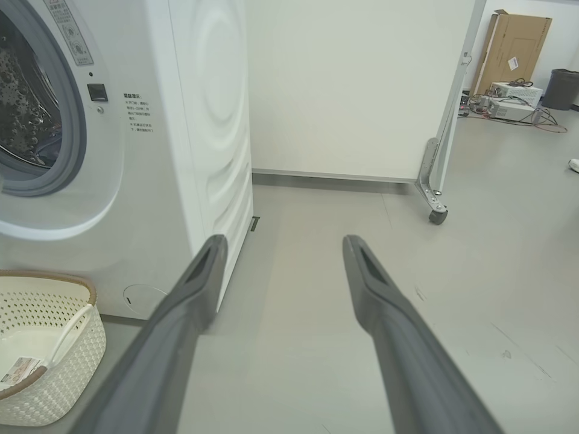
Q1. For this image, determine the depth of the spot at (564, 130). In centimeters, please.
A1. 213.7 centimeters.

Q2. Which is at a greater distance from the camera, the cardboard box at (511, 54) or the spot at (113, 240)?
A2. The cardboard box at (511, 54).

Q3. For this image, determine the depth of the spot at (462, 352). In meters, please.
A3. 0.594 meters.

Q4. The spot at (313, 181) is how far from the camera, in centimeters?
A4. 127.9 centimeters.

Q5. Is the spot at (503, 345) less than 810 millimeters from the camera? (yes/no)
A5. Yes.

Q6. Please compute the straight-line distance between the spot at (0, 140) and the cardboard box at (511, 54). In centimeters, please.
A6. 368.9 centimeters.

